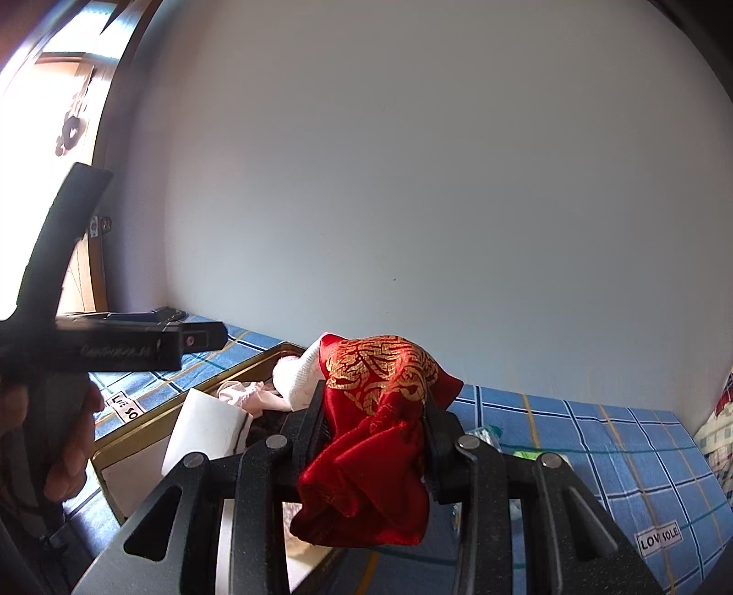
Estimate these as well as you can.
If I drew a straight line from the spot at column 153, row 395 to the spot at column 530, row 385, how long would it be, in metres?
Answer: Roughly 0.469 m.
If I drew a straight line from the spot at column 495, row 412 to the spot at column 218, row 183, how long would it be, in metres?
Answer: Roughly 0.525 m.
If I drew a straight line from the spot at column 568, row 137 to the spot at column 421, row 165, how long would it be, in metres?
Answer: Roughly 0.188 m.
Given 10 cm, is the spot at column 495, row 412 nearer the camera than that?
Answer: no
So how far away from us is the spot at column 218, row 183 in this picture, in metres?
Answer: About 0.380 m from the camera.
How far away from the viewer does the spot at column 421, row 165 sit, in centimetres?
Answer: Around 27.8 cm.
